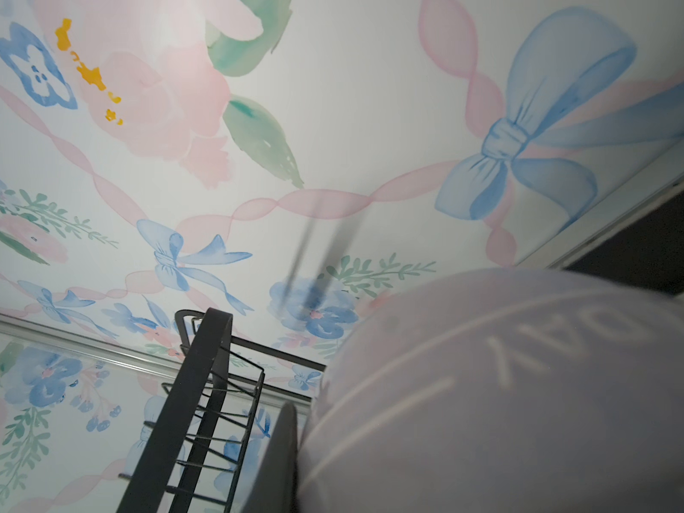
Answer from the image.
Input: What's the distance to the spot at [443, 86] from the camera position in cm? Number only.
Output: 20
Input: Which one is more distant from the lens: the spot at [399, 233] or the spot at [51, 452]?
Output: spot at [51, 452]
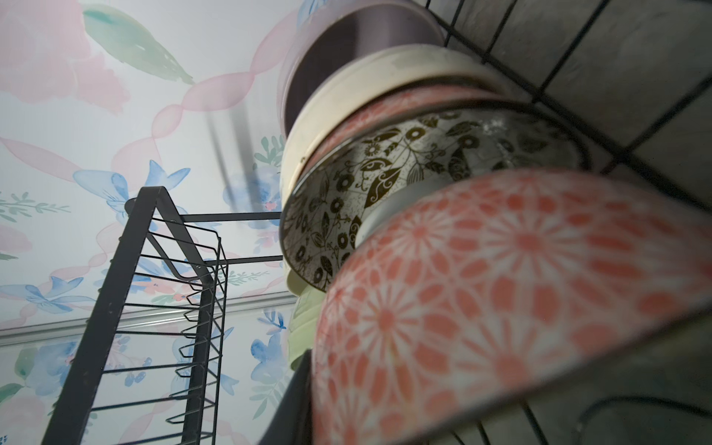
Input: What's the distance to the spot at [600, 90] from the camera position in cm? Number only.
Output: 10
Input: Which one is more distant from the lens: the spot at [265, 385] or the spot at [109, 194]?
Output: spot at [265, 385]
